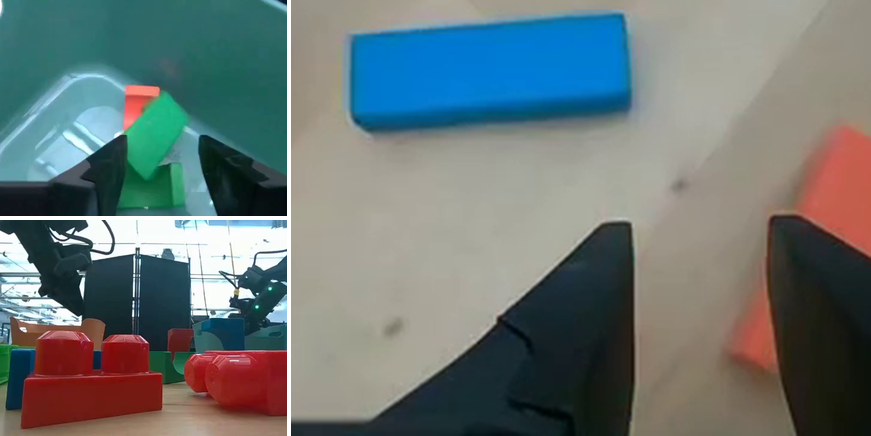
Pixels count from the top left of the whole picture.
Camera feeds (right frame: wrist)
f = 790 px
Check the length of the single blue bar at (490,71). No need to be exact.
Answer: About 74 millimetres
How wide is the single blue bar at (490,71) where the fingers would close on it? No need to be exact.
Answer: About 26 millimetres
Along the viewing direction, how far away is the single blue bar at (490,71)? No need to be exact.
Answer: About 207 millimetres
